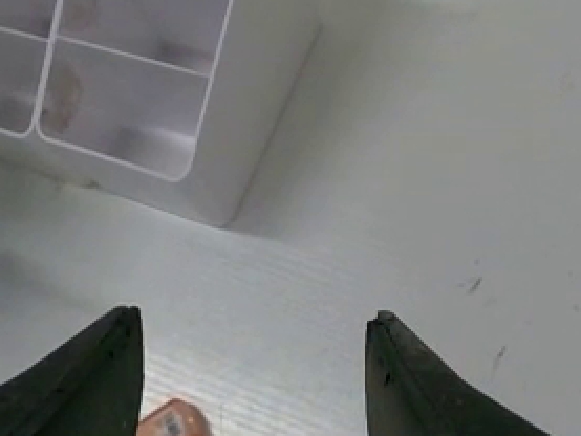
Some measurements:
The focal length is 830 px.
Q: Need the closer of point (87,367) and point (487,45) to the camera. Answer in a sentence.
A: Between point (87,367) and point (487,45), the one closer to the camera is point (87,367).
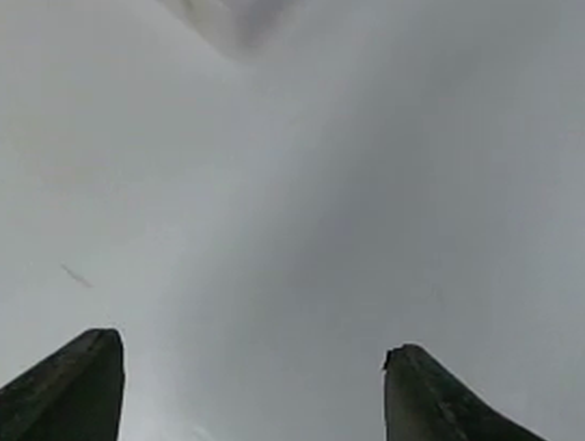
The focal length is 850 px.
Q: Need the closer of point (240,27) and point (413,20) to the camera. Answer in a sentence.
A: Between point (240,27) and point (413,20), the one closer to the camera is point (240,27).
